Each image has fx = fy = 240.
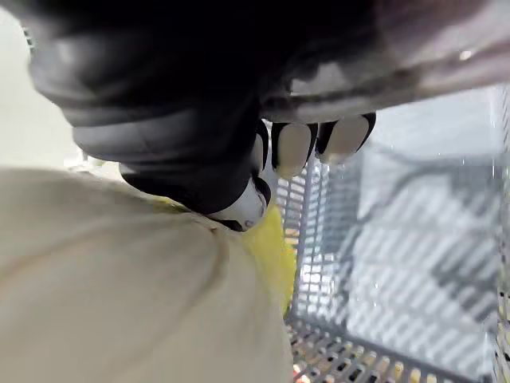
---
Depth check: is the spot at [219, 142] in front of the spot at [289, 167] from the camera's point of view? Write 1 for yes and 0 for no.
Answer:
1
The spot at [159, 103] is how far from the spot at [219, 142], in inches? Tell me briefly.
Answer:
About 0.7 inches apart.
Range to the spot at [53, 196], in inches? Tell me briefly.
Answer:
Close to 2.9 inches.
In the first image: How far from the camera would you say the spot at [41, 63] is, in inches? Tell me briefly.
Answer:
Maybe 1.8 inches.
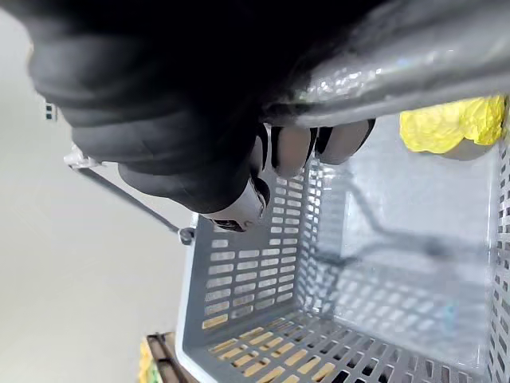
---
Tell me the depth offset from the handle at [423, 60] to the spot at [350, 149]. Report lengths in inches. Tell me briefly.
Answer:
Something like 1.7 inches.
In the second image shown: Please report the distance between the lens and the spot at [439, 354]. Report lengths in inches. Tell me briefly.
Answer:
Its depth is about 9.5 inches.
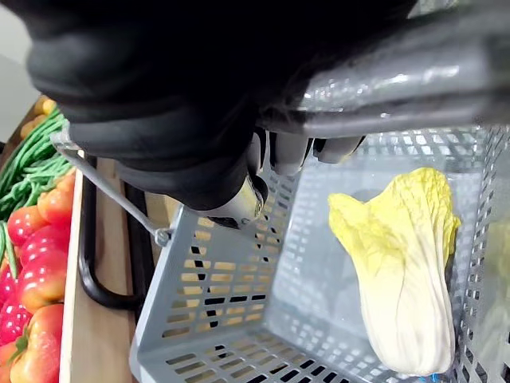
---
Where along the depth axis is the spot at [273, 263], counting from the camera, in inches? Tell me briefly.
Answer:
Its depth is about 13.5 inches.
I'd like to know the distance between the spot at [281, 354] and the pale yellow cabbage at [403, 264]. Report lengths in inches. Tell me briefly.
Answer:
6.6 inches or so.
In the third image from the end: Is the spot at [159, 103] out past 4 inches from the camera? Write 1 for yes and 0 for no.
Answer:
0
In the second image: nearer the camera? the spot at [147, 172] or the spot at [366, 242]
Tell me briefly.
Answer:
Closer: the spot at [147, 172]
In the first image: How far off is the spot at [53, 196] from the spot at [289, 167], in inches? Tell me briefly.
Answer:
Roughly 3.2 inches.
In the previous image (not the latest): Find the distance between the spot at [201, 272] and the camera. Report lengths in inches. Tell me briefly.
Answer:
That's 10.6 inches.
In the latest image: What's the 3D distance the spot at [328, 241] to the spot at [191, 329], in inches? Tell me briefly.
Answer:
About 7.9 inches apart.
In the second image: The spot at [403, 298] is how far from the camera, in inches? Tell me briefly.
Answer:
Close to 10.8 inches.
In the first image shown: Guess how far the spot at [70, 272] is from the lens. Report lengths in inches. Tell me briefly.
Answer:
It's roughly 2.6 inches from the lens.
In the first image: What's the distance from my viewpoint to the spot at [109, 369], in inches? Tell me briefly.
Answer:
About 2.5 inches.
